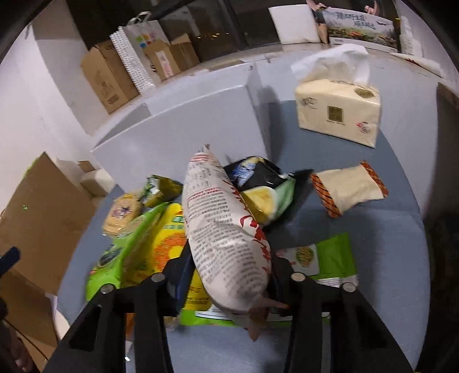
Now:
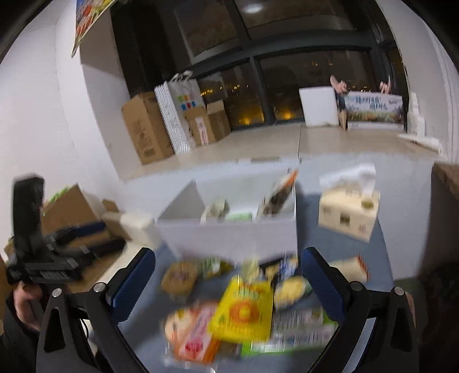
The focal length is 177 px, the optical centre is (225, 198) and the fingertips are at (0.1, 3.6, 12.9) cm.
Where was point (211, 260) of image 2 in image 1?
[150, 181]
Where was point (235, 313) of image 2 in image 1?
[162, 255]
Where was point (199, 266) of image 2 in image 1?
[141, 194]
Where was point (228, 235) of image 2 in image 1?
[168, 134]
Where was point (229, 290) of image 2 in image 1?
[161, 221]
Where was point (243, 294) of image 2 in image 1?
[179, 224]
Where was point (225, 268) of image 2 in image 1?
[173, 191]
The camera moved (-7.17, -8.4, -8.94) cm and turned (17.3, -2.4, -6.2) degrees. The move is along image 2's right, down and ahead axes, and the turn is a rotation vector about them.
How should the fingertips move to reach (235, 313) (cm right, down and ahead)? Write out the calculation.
Match in image 1: (162, 255)
Lens distortion: large, but it has little effect on this depth
Without the rotation = (162, 255) rotated by (-17.3, 2.4, 6.2) degrees = (152, 312)
Disparity in x = 152 − 235 = -83 px
Pixels from centre = 152 − 225 = -73 px
Depth = (focal length × move right − pixels from centre × move ahead) ÷ disparity = (177 × (-7.17) − (-73) × (-8.94)) ÷ (-83) = (-1269.09 − 652.62) ÷ (-83) = -1921.71 ÷ (-83) = 23.2 cm
Right of the camera ≈ 1.4 cm
Down from the camera ≈ 17.9 cm
Offset = (right, down, depth) − fingertips = (1.4, 17.9, 23.2) − (0.1, 3.6, 12.9) = (1.3, 14.3, 10.3) cm
Is that point where the fingertips would close? no
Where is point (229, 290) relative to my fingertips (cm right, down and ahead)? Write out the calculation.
Match in image 1: (161, 221)
Lens distortion: large, but it has little effect on this depth
Without the rotation = (161, 221) rotated by (-17.3, 2.4, 6.2) degrees = (159, 271)
Disparity in x = 159 − 229 = -70 px
Pixels from centre = 159 − 225 = -66 px
Depth = (focal length × move right − pixels from centre × move ahead) ÷ disparity = (177 × (-7.17) − (-66) × (-8.94)) ÷ (-70) = (-1269.09 − 590.04) ÷ (-70) = -1859.13 ÷ (-70) = 26.6 cm
Right of the camera ≈ 0.7 cm
Down from the camera ≈ 15.3 cm
Offset = (right, down, depth) − fingertips = (0.7, 15.3, 26.6) − (0.1, 3.6, 12.9) = (0.6, 11.7, 13.7) cm
Is that point where the fingertips would close? no
